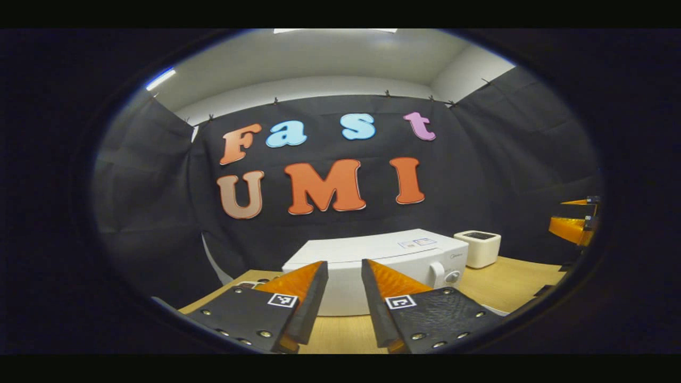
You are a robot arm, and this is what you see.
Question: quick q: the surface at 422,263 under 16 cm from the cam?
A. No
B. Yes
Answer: A

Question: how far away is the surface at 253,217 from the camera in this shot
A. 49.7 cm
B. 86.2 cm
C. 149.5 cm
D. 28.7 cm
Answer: B

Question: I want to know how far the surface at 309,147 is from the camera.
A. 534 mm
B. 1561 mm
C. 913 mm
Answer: C

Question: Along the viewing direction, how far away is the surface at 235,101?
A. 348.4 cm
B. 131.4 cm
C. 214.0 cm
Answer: B

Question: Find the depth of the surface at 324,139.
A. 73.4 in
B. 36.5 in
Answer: B

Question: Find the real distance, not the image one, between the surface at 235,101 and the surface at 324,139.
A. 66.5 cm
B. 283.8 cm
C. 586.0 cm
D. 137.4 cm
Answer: D

